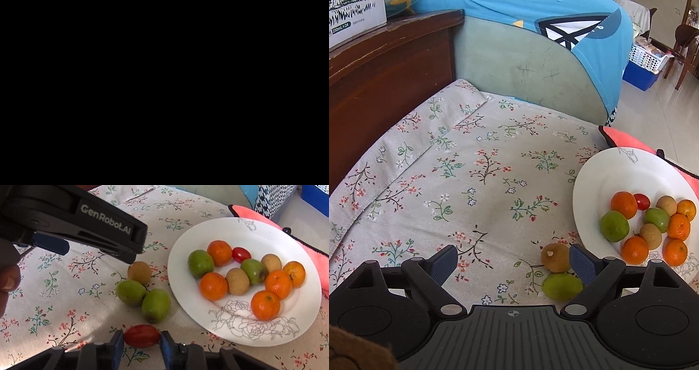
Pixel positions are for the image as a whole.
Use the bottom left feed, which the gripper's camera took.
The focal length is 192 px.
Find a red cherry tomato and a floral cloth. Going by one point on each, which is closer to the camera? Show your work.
Red cherry tomato: at (142, 339), depth ≈ 13.8 cm
Floral cloth: at (81, 282), depth ≈ 24.6 cm
Comparison: 13.8 < 24.6
Closer to the camera: red cherry tomato
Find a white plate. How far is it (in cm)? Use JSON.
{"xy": [241, 230], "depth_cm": 25.1}
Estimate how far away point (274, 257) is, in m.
0.19
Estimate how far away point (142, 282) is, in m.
0.22
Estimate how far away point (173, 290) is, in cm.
20.7
